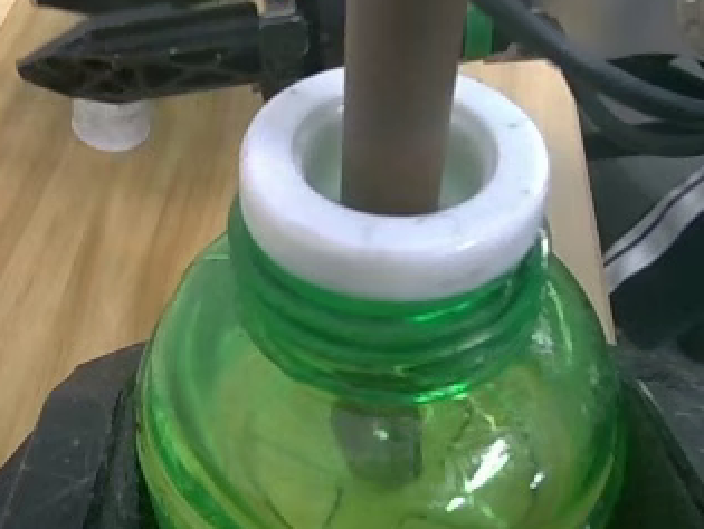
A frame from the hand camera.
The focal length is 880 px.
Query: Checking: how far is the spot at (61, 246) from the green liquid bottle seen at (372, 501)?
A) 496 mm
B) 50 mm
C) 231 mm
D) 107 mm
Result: C) 231 mm
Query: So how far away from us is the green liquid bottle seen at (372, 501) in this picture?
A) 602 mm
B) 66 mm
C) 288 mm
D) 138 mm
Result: B) 66 mm
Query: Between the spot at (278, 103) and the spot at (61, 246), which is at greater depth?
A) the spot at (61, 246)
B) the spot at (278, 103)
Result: A) the spot at (61, 246)
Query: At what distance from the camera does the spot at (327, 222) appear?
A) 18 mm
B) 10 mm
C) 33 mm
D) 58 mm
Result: D) 58 mm
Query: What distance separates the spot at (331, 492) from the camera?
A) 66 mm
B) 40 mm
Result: A) 66 mm
